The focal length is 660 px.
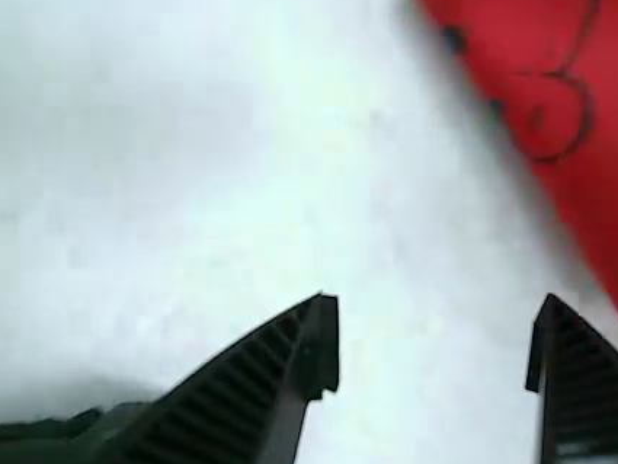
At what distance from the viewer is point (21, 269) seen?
0.238 metres

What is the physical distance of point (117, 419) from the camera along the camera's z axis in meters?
0.229

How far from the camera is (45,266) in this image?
23.7 centimetres

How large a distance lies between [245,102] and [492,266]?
9.9cm

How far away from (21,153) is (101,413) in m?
0.094

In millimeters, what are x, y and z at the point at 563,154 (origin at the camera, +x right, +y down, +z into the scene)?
(79, -24, 199)

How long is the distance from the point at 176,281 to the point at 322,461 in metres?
0.083

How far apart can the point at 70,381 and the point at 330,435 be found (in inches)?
3.72

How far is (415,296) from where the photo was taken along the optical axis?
0.733 ft

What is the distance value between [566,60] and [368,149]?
68 mm

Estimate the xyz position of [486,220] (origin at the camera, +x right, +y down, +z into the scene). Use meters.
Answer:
(0.059, -0.004, 0.216)

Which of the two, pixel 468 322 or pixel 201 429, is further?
pixel 468 322

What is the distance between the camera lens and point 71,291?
238mm

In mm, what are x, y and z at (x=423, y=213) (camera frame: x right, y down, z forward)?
(38, -6, 218)

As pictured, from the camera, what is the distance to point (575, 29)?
0.637 feet

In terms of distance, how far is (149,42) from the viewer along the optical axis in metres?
0.218

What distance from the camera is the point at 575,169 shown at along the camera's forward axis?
0.199 metres

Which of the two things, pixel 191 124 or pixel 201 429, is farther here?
pixel 191 124

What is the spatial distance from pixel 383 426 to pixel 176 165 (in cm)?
11.6

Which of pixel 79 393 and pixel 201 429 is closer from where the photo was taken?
pixel 201 429

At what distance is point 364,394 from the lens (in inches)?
9.15
